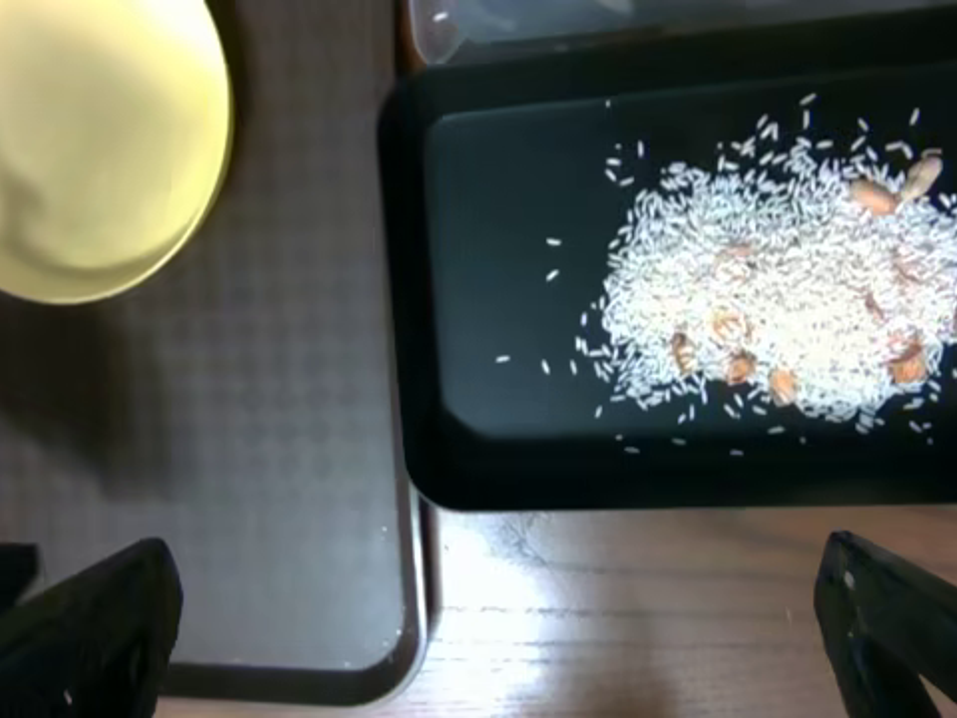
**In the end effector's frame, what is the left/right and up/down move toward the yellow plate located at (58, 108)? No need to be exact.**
8 in to the left, then 2 in up

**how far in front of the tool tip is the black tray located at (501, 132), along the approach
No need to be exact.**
about 9 in

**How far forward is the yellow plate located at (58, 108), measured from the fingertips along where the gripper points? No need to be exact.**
about 11 in

